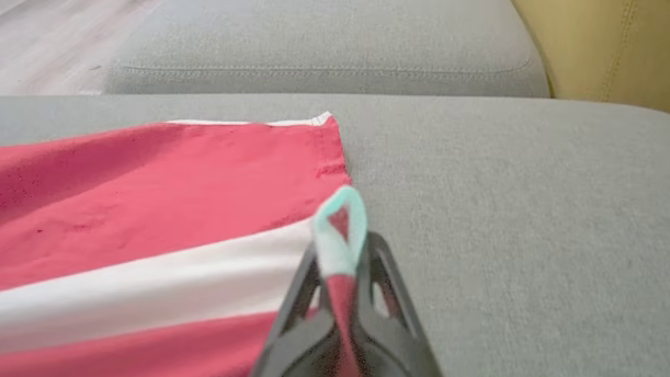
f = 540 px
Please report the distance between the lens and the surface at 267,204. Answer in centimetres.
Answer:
The surface at 267,204 sits about 31.1 cm away.
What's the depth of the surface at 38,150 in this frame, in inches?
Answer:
12.8 in, roughly.
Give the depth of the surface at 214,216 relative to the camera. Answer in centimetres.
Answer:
Roughly 30.1 cm from the viewpoint.
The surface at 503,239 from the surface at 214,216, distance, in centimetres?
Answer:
Best guess: 16.6 cm.
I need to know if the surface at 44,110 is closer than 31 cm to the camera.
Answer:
no
